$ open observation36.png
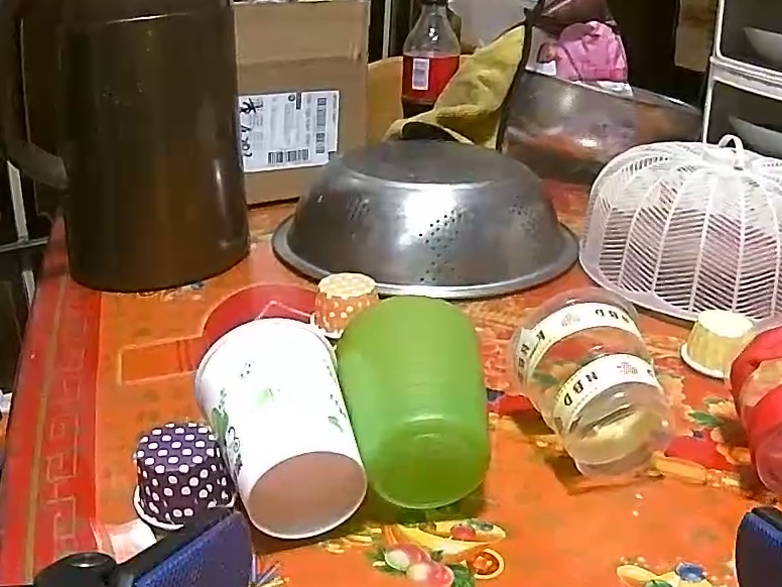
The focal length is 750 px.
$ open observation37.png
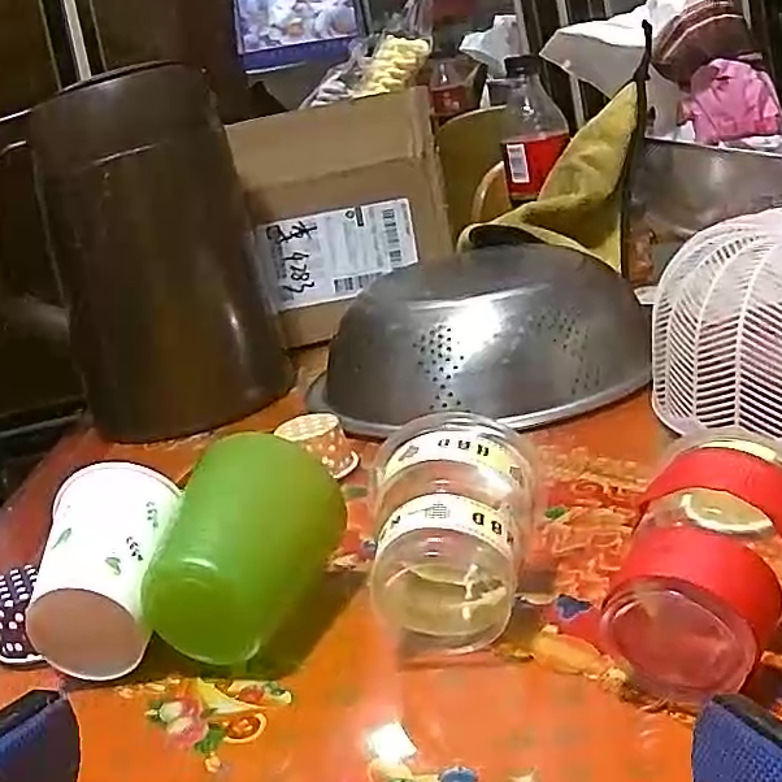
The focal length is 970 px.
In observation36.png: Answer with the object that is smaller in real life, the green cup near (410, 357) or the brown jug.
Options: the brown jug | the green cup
the green cup
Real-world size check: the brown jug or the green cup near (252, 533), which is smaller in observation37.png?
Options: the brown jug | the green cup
the green cup
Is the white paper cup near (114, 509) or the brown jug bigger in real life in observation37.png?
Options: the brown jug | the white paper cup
the brown jug
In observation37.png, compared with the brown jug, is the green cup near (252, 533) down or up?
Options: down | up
down
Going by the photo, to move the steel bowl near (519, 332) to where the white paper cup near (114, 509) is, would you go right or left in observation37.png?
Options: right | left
left
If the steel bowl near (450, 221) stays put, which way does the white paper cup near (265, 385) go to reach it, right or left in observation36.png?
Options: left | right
right
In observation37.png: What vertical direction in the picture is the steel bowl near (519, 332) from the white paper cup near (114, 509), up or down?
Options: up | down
up
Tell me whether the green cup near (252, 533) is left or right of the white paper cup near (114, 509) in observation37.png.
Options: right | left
right
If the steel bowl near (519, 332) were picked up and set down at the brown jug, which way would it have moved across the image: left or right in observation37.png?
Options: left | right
left
